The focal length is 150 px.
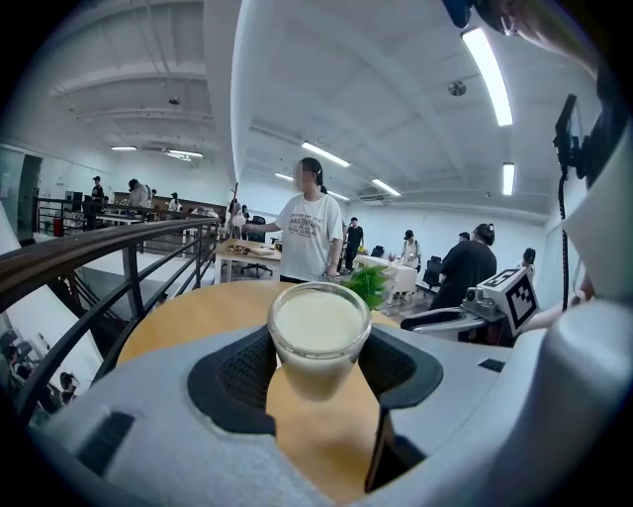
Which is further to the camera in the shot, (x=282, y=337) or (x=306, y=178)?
(x=306, y=178)

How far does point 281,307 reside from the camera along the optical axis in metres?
0.08

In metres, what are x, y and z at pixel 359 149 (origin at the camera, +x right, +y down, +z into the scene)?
(1.187, -2.871, 3.627)

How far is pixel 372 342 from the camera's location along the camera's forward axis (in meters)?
0.07

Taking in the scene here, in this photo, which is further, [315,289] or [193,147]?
[193,147]

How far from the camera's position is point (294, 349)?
0.215ft

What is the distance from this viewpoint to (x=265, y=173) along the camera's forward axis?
18.550 ft

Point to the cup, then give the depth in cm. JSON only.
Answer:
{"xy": [318, 336], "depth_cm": 7.1}

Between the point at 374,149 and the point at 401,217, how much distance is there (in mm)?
2843

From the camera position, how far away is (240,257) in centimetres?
129.4

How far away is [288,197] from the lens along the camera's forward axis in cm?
616.0

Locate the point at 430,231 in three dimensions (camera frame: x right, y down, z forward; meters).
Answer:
(3.842, -0.685, 4.327)

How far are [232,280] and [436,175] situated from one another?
6092mm

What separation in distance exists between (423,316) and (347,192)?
270.04 inches

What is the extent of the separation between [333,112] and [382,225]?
4.44 metres

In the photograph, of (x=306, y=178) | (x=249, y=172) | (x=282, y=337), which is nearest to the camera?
(x=282, y=337)

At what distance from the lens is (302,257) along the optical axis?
1.15m

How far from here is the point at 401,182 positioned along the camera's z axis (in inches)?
191.33
